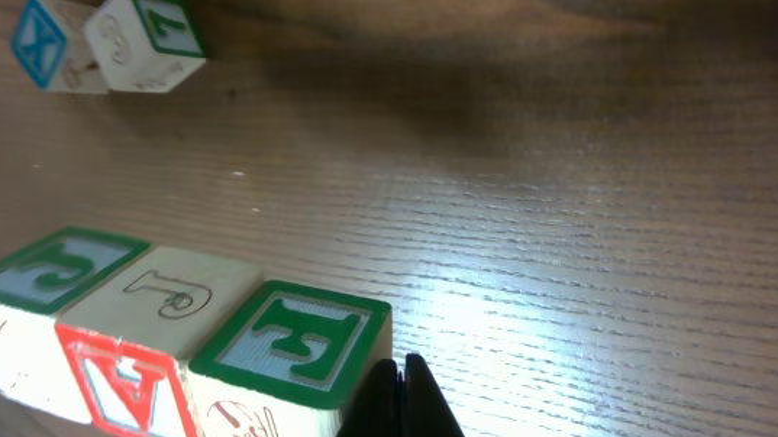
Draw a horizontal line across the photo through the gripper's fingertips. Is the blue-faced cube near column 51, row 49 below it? No
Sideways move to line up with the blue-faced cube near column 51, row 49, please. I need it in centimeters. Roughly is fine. 14 centimeters to the left
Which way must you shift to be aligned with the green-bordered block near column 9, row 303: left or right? Left
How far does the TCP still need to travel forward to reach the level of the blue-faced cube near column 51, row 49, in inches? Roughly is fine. Approx. 5 inches
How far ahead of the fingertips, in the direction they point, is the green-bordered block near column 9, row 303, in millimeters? Approx. 8 millimeters
